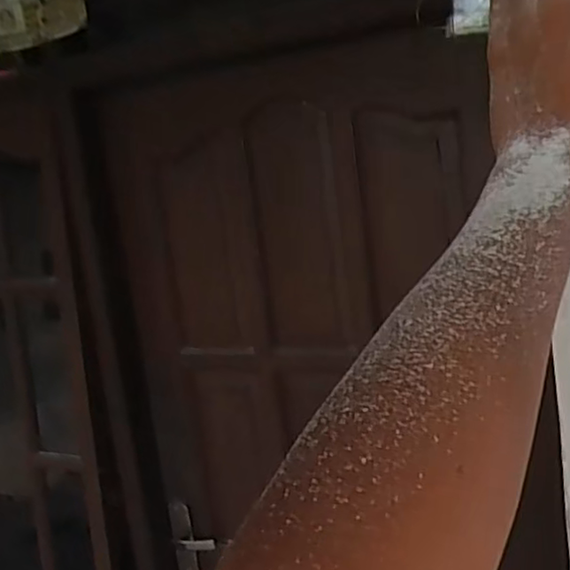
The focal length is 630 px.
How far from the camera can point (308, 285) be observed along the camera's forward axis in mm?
1077

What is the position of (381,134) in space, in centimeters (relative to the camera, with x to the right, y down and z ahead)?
(15.0, -23.6, 96.8)

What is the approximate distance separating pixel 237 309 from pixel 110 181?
1.081ft

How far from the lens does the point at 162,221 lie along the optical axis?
1160 millimetres

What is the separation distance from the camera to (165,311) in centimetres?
121.2

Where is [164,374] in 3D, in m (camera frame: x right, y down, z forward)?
(-0.235, 0.176, 1.250)

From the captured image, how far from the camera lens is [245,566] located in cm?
15.0

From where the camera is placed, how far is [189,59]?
1.045 meters

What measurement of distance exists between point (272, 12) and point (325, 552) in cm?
91.2

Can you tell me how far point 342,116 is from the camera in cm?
97.6

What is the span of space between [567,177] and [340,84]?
0.739 metres

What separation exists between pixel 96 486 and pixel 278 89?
838 millimetres

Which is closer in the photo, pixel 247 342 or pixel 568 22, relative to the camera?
pixel 568 22

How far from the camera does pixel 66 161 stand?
1149mm

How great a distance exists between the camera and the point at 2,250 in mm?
1282

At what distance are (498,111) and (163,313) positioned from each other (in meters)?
0.967

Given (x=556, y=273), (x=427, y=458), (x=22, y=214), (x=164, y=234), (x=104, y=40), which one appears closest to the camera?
(x=427, y=458)

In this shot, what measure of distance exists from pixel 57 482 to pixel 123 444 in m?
0.184

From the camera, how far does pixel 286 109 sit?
1.016 metres

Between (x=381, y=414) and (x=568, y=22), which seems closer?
(x=381, y=414)

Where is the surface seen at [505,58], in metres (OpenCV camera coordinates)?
(0.113, -0.116, 0.312)

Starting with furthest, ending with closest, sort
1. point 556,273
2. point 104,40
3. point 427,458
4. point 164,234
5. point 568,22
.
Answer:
point 164,234 → point 104,40 → point 568,22 → point 556,273 → point 427,458
